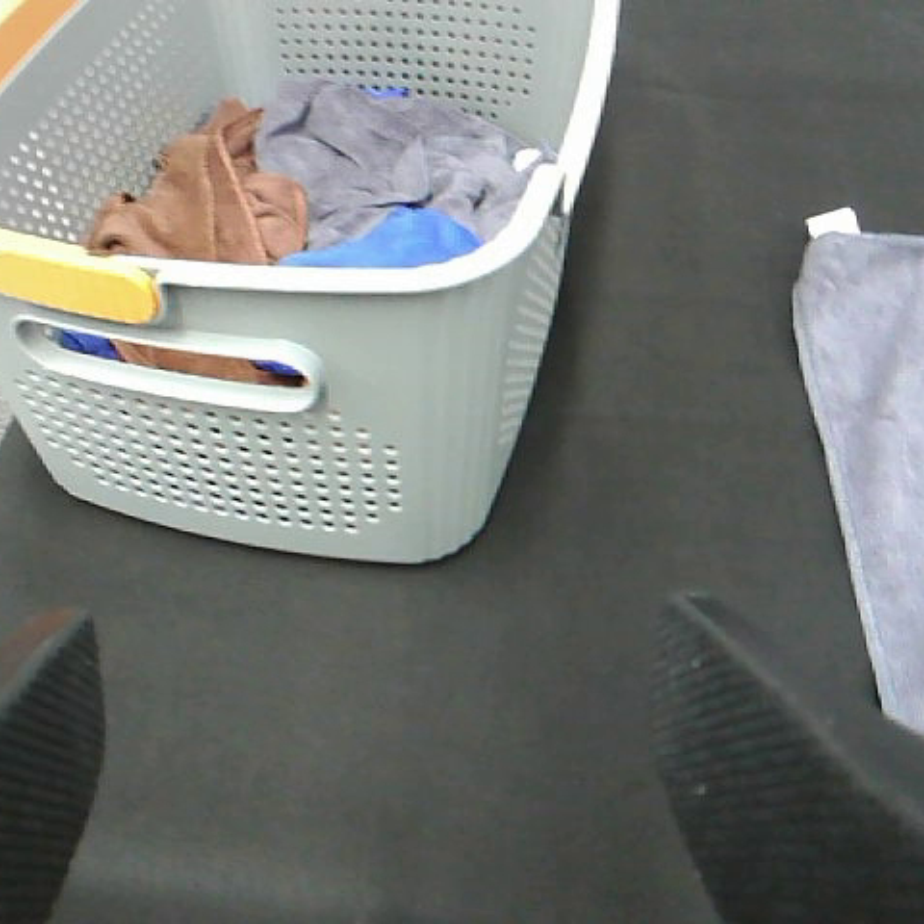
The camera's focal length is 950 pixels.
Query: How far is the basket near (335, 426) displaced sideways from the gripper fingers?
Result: 0.009 m left
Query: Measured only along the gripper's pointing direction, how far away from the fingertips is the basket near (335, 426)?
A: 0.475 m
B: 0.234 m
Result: B: 0.234 m
